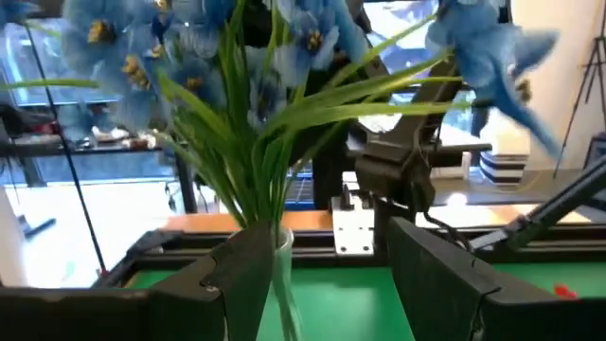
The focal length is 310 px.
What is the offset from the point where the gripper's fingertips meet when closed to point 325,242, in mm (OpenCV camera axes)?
(18, 81, 334)

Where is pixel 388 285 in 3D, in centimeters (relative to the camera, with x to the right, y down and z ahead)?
(9.9, 13.4, 36.5)

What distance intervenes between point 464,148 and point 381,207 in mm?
445

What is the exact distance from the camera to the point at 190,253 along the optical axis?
0.43 metres

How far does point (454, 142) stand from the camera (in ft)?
2.47

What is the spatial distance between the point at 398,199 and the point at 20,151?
6.317 feet

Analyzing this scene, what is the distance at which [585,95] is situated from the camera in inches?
107.19

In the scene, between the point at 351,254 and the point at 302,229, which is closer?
the point at 351,254

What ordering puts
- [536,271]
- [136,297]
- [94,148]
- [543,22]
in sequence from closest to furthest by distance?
[136,297] < [536,271] < [94,148] < [543,22]

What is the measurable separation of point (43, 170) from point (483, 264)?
12.876 feet

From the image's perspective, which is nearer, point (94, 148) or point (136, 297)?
point (136, 297)

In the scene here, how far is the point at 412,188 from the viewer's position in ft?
1.21

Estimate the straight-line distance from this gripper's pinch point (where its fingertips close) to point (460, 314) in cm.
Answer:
5.2

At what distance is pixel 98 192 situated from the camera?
116.04 inches

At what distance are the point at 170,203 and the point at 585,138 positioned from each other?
3833 millimetres

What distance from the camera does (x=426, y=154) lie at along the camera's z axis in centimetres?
38.0

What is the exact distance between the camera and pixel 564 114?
2.76 metres

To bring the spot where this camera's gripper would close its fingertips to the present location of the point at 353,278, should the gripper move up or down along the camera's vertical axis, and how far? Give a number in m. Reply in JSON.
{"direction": "down", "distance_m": 0.112}

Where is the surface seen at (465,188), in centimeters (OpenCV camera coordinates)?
(141.2, 13.7, 270.0)

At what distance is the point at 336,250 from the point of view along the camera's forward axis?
411 mm

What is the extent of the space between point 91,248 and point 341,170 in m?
2.11

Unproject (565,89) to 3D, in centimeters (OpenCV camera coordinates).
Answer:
(232.4, -75.1, 271.0)

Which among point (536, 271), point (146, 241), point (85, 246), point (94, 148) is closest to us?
point (536, 271)

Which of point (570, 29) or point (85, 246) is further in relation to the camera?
point (570, 29)

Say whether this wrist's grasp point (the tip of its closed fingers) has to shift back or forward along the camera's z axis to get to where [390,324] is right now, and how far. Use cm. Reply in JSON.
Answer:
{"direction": "forward", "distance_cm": 20.2}

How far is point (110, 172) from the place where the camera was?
9.919 feet
